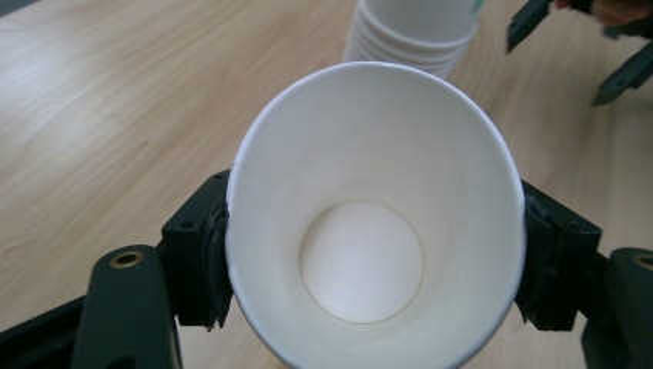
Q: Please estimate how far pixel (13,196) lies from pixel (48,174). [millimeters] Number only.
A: 22
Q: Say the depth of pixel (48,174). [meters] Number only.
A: 0.218
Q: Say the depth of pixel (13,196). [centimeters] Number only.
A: 20.8
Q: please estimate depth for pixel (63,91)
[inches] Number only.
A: 10.1
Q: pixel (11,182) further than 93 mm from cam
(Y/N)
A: Y
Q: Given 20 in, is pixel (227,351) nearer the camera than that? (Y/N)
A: Y
